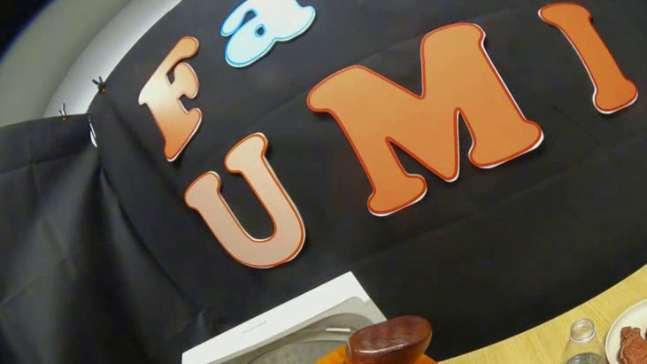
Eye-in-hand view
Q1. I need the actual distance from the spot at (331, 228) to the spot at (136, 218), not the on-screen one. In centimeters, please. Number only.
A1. 63.7

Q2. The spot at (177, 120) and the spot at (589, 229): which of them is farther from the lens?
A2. spot at (177, 120)

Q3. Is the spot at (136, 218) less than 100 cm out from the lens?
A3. Yes

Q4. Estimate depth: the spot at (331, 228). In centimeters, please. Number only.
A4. 55.4

